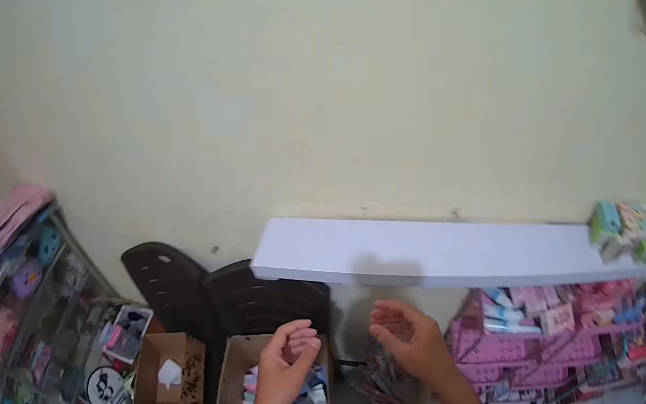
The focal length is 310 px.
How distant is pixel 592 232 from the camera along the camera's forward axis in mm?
552

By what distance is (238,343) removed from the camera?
2.887 feet

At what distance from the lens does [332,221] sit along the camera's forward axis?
28.12 inches

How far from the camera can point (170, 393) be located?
2.922 ft

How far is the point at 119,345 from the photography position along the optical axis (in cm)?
111.3

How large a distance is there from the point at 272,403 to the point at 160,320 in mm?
1128

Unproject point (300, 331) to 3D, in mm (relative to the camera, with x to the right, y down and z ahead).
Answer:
(-35, 193, 438)

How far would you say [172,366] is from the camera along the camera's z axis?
0.99m

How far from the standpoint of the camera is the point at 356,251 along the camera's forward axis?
66.5 centimetres

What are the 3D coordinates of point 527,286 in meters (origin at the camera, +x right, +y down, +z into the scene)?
(0.549, 0.229, 0.682)

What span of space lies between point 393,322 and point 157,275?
97.4 centimetres

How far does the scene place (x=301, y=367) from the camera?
38.1cm

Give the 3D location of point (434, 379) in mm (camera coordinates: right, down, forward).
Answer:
(142, 231, 336)

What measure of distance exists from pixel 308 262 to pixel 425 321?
32.6 centimetres

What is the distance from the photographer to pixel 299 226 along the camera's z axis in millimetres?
716

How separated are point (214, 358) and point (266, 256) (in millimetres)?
740
